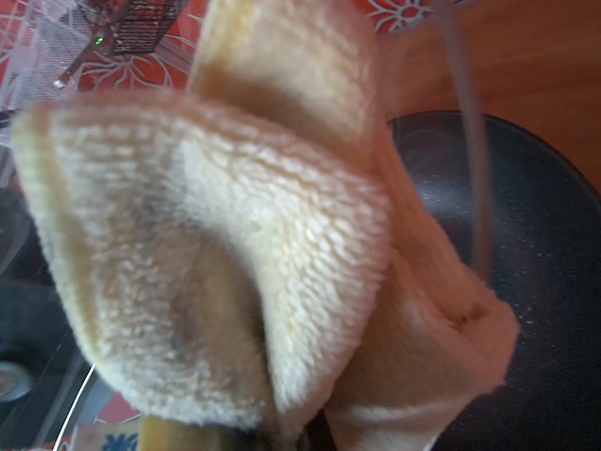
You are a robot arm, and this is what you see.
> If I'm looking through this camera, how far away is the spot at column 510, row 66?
33.1 cm
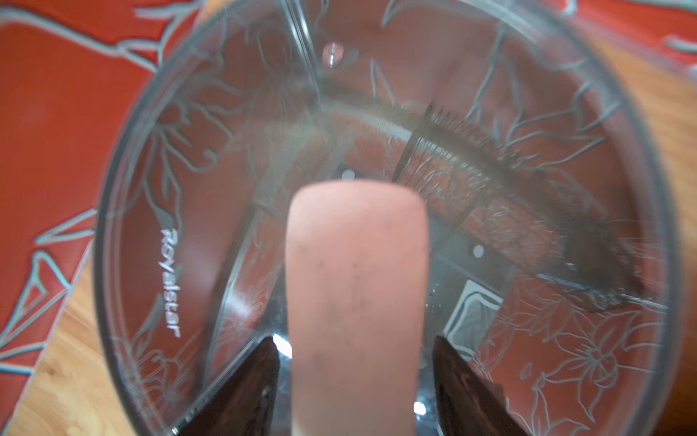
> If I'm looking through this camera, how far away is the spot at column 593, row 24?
22.0 cm
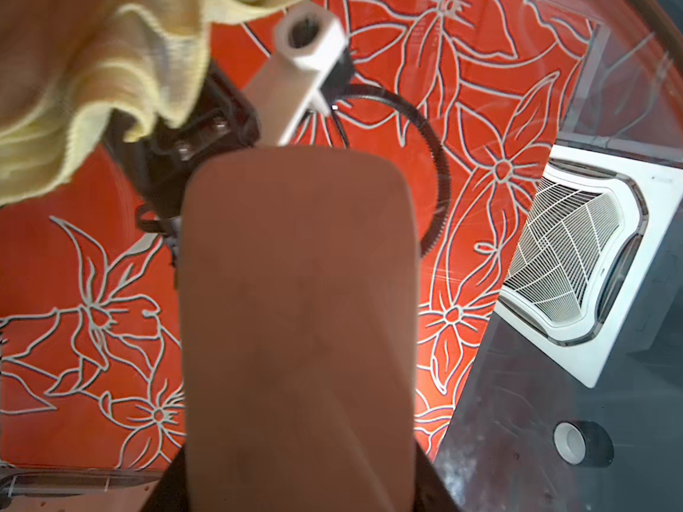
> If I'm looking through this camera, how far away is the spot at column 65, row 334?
66.5 cm
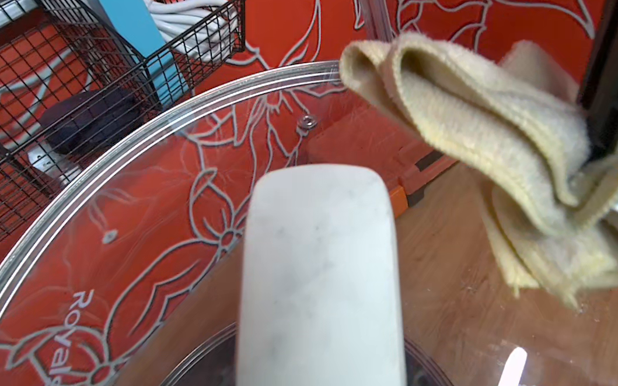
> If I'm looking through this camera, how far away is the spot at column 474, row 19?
64.6 cm
